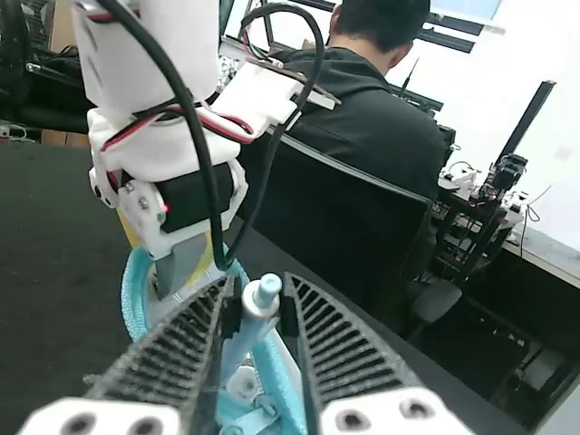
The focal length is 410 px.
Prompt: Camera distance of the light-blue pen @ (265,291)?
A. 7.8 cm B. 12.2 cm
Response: B

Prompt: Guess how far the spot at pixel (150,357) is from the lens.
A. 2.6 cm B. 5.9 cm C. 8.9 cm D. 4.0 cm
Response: C

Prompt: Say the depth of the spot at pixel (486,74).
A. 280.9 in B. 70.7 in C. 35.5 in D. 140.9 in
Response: B

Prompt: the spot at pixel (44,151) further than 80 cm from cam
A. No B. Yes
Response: A

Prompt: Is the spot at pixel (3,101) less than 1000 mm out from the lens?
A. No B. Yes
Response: A

